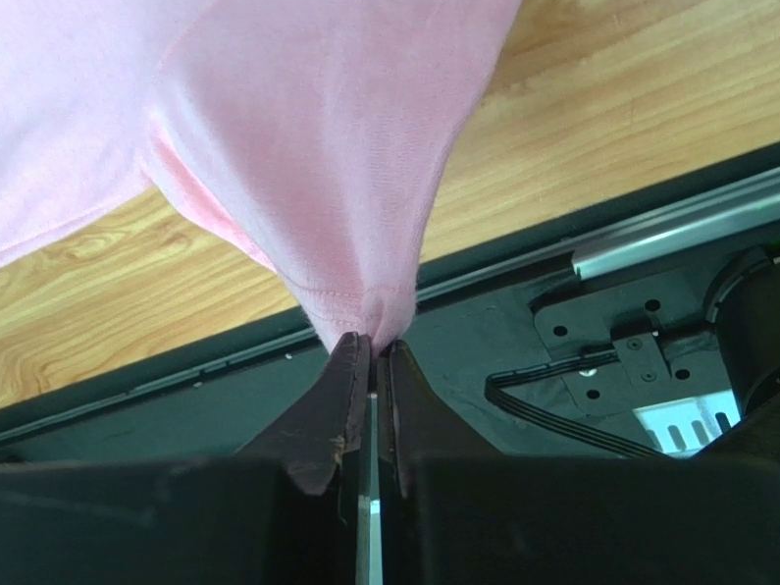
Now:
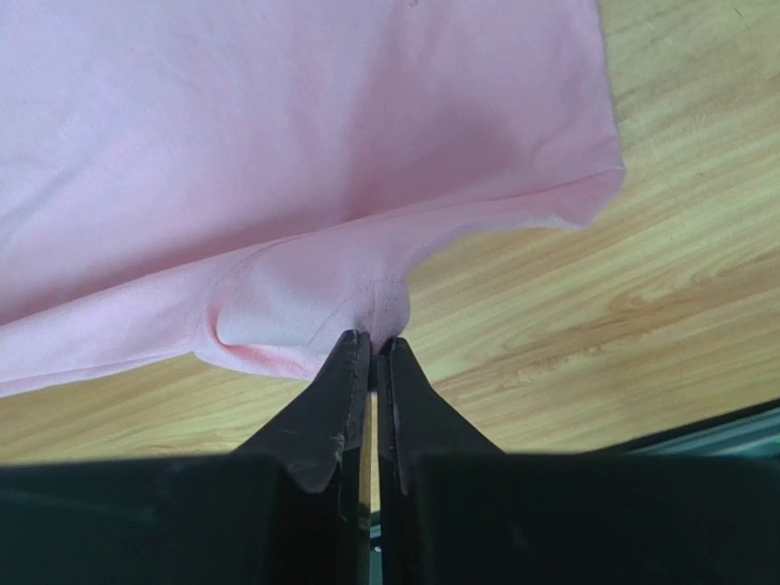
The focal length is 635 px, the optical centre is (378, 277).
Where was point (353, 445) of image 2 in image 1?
on the gripper
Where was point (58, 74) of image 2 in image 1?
out of view
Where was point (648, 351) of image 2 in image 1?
[588, 86]
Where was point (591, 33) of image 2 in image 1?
out of view
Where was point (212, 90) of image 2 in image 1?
out of view
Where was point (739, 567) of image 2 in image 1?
on the gripper
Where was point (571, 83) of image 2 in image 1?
out of view
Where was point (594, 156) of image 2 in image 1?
out of view
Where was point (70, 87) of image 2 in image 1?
out of view
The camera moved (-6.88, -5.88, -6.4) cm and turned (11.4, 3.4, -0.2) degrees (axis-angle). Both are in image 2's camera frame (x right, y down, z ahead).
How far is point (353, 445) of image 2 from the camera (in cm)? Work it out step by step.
Same point in image 1: it moves with the camera, so can't triangulate
Depth by eye ~ 8.7 cm
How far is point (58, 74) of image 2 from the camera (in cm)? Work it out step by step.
Same point in image 1: out of view, so can't triangulate
Depth by eye ~ 31.2 cm
